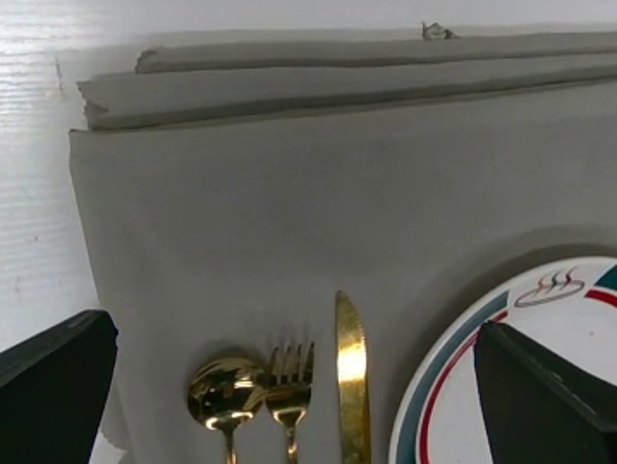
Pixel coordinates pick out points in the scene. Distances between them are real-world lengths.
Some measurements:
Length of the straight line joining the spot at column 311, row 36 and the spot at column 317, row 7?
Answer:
1.2 centimeters.
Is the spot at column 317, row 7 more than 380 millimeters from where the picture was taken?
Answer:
No.
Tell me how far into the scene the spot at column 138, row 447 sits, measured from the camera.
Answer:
30.8 centimeters.
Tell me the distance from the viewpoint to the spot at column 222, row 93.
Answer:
27.9 centimeters.
